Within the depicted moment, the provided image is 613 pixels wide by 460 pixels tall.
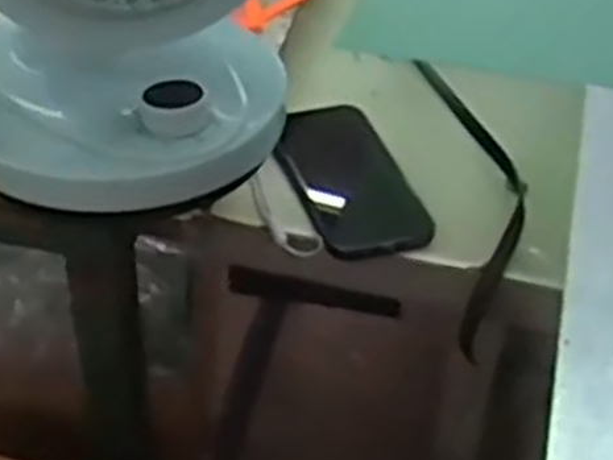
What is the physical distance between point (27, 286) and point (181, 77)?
36.2 cm

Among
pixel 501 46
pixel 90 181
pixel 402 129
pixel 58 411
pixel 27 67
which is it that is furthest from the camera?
pixel 501 46

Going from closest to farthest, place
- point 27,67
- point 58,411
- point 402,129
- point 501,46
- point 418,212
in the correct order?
point 27,67 → point 418,212 → point 402,129 → point 58,411 → point 501,46

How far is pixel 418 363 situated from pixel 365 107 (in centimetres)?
60.8

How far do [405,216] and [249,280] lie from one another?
11.3 centimetres

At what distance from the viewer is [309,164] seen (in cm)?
69.4

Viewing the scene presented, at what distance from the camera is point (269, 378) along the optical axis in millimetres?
1495

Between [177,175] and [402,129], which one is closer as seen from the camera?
[177,175]

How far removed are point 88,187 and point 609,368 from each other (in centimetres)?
27.0

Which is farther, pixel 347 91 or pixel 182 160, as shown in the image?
pixel 347 91

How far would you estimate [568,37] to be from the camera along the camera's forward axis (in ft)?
2.788

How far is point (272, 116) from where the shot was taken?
0.588m

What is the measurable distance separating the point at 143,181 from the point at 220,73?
0.091 m

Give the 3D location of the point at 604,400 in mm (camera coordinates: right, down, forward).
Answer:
(118, 68, 410)

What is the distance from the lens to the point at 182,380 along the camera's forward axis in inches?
33.56

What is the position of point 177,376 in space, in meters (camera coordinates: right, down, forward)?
(-0.109, 0.123, 0.850)

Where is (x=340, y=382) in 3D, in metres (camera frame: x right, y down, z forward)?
(0.048, 0.214, 1.427)

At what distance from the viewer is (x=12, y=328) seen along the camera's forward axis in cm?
87.7

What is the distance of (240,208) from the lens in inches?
25.91

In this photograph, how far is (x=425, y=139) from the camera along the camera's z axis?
0.728 m

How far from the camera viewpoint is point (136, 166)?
0.531 m

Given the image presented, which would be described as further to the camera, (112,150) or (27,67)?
(27,67)

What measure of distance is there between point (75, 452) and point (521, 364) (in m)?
0.497
